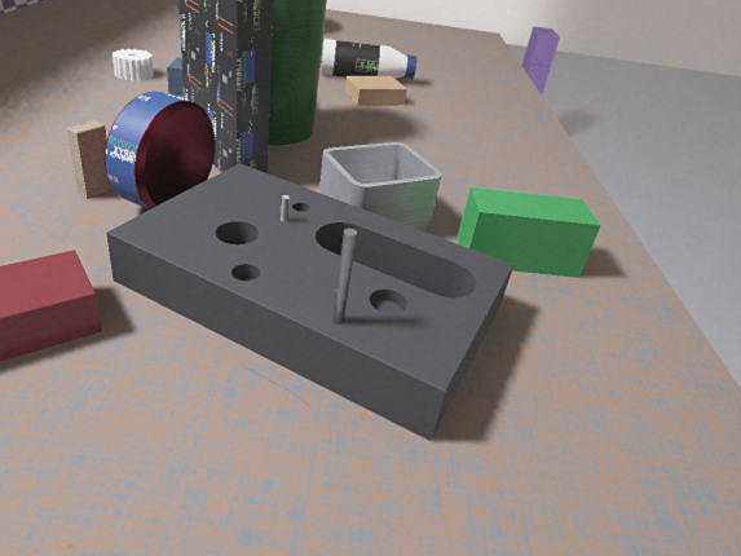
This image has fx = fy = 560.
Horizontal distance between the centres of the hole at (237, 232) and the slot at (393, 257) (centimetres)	9.8
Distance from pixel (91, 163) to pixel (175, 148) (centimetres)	7.3
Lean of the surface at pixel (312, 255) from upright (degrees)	90
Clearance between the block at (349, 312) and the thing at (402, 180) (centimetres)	0.3
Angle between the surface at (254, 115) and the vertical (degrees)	0
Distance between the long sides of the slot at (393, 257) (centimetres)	3.8
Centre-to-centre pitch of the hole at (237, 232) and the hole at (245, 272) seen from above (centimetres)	4.2
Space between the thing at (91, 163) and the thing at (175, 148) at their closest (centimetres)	2.8
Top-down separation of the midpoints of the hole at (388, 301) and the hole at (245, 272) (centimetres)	8.2
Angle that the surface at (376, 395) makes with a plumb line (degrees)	0
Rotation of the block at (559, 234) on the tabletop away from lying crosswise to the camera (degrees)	1
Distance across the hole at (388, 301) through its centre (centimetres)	2.1
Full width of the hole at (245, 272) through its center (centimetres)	1.6
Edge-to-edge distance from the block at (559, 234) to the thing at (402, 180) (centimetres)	2.3
